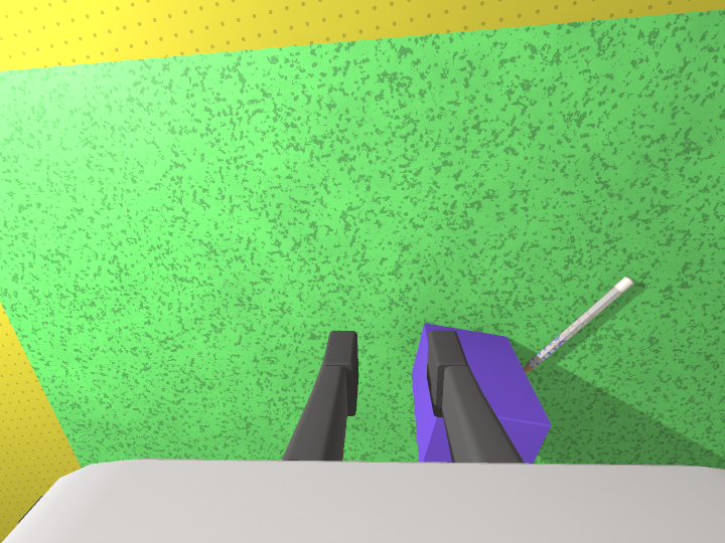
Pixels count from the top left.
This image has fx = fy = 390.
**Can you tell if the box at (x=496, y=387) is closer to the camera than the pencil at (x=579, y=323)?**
yes

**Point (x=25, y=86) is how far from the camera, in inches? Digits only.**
10.0

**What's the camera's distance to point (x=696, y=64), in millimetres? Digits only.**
227

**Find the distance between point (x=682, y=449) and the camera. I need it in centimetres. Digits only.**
34.1

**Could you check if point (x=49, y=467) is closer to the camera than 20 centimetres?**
no

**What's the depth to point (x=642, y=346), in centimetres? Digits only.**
30.3

